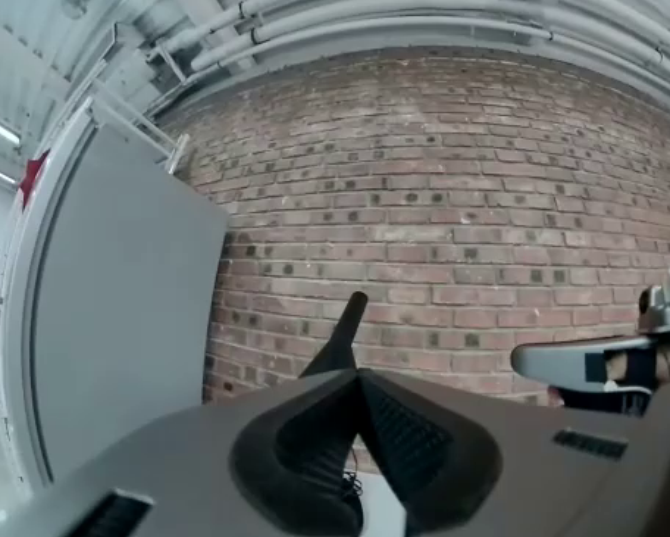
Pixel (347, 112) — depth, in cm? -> Roughly 78.7 cm from the viewpoint.
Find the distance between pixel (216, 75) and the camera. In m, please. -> It's about 1.191 m away.
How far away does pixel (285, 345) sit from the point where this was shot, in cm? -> About 63.6 cm from the camera.
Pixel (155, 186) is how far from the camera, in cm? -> The depth is 45.4 cm.
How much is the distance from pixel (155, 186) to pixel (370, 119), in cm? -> Best guess: 74.7 cm.
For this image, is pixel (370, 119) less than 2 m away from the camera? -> Yes
